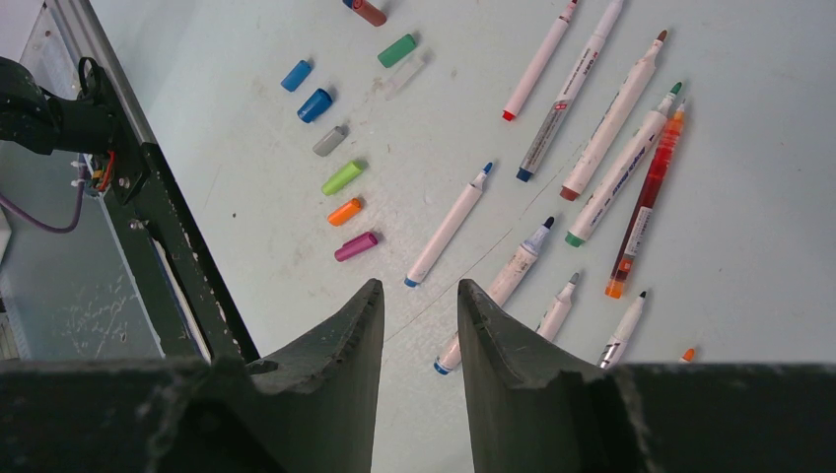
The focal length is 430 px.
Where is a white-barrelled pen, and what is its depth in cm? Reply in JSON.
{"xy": [471, 192], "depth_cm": 30.4}
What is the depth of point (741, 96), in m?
0.234
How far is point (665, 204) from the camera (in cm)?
25.2
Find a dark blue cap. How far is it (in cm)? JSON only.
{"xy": [317, 103], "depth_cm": 37.2}
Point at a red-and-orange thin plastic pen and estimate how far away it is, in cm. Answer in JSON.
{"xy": [640, 219], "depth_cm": 25.1}
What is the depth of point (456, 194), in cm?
31.9
